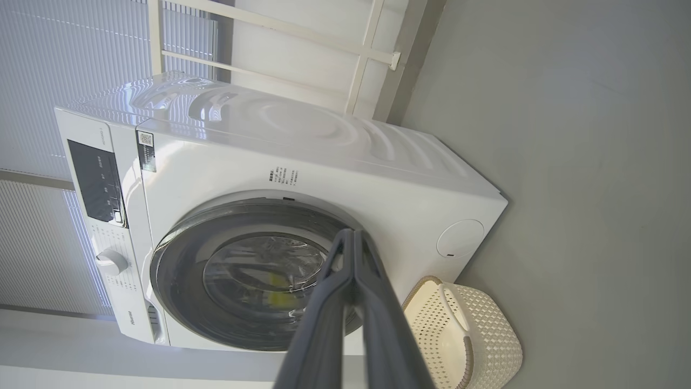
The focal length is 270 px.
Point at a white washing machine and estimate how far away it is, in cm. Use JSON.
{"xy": [227, 174], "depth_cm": 41.7}
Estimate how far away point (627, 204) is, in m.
0.33
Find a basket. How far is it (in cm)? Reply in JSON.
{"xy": [468, 344], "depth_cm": 39.9}
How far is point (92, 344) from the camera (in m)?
1.59
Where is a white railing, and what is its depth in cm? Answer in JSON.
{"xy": [298, 33], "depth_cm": 93.7}
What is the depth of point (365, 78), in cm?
106.3
